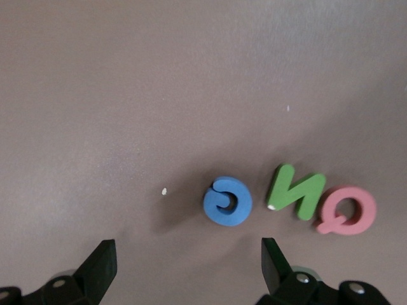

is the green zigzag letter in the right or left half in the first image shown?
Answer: right
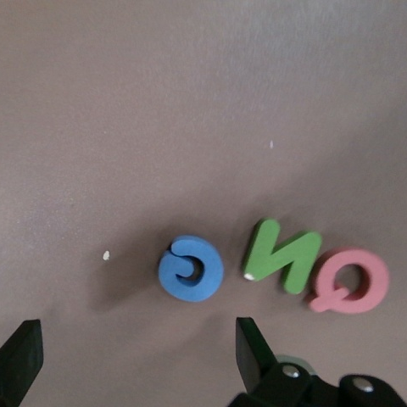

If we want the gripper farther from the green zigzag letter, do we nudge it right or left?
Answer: left
